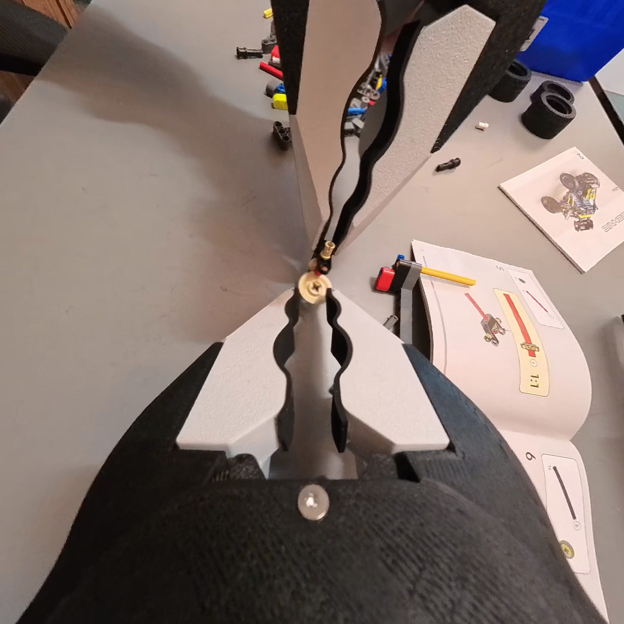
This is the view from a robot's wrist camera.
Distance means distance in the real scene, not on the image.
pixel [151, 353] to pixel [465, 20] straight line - 18.9 cm.
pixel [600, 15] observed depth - 29.8 cm.
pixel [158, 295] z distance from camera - 15.5 cm.
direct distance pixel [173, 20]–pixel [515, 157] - 35.3 cm.
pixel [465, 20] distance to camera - 9.1 cm.
